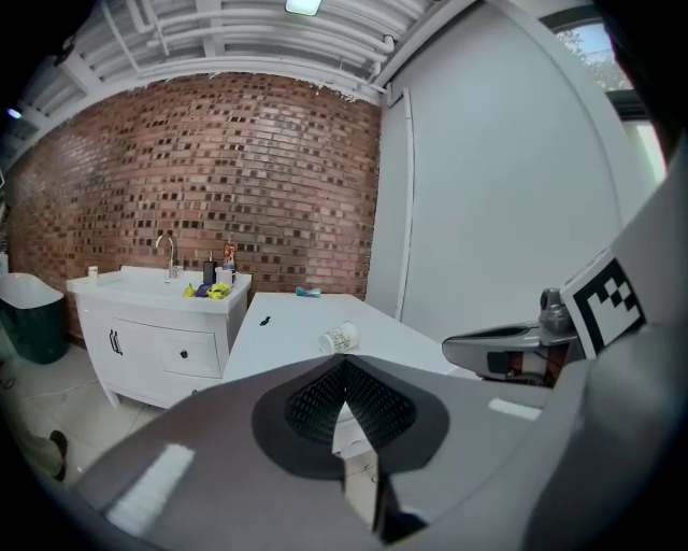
Prompt: What's the distance from my viewpoint to the spot at pixel (361, 146)?
Response: 1076 millimetres

Prompt: Depth check: is the spot at pixel (458, 149) in front of the spot at pixel (429, 170) from the camera's point of view? Return a boolean.
Response: true

Prompt: How far does the spot at pixel (256, 328) lie from the point of view of this shot?
Response: 442 millimetres

Prompt: Could you figure out which of the spot at pixel (220, 327) and the spot at pixel (329, 206) is farther away?
Response: the spot at pixel (329, 206)

Prompt: Estimate how far the spot at pixel (220, 327) lies from the spot at pixel (429, 170) in the physical scene.
Response: 1203 millimetres

Prompt: I want to know how far the spot at pixel (270, 304) is from the camera.
Response: 683 millimetres

